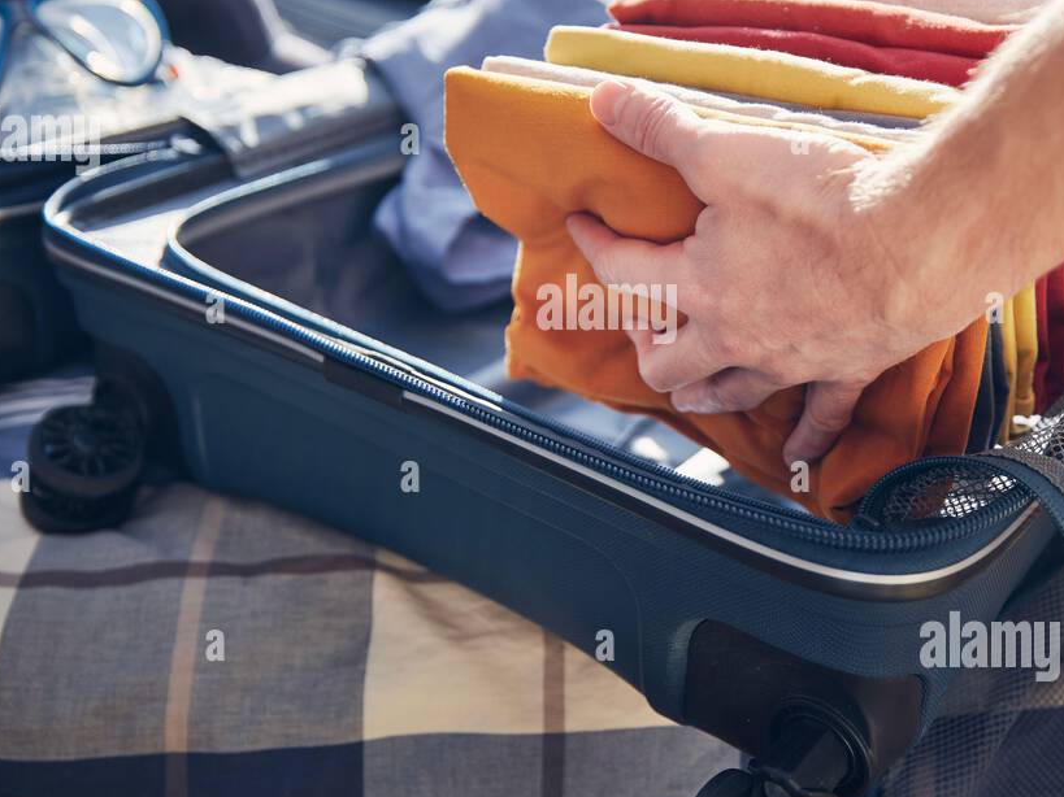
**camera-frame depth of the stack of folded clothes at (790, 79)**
about 0.834 m

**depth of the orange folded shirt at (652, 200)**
about 0.815 m

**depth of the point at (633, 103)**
about 0.795 m

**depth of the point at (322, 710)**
about 0.865 m

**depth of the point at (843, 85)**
about 0.822 m

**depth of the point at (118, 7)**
about 1.161 m

